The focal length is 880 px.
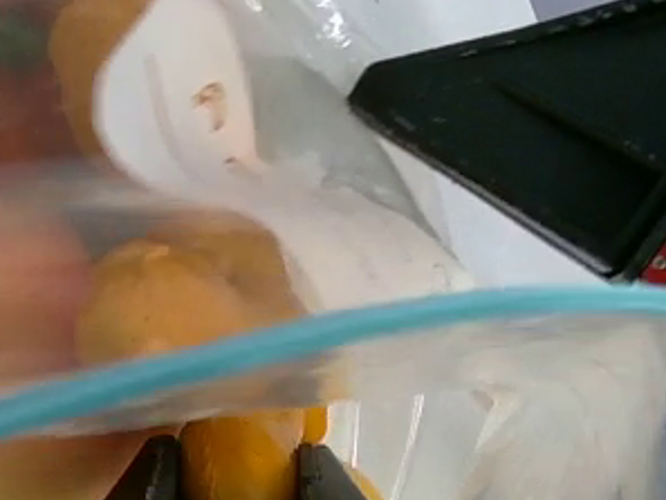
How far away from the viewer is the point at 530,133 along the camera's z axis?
215mm

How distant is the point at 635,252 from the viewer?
0.651 ft

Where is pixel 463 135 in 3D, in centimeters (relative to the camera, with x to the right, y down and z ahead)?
(3.1, -2.7, 22.0)

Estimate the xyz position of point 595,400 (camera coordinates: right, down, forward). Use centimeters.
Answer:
(14.7, 8.5, 49.7)

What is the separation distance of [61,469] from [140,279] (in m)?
0.036

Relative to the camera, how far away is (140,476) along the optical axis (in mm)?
119

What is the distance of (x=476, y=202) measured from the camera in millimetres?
431

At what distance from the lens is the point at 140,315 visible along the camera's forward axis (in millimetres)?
142

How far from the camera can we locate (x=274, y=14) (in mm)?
342

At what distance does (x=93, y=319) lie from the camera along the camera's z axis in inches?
5.73

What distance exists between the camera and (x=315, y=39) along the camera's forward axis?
36.1cm

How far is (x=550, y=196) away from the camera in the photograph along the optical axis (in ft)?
0.690

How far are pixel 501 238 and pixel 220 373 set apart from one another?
0.323 m

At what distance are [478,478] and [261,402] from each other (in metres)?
0.260

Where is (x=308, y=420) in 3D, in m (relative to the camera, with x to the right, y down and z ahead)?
(-0.004, 0.029, 0.146)

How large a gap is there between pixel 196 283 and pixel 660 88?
0.390ft
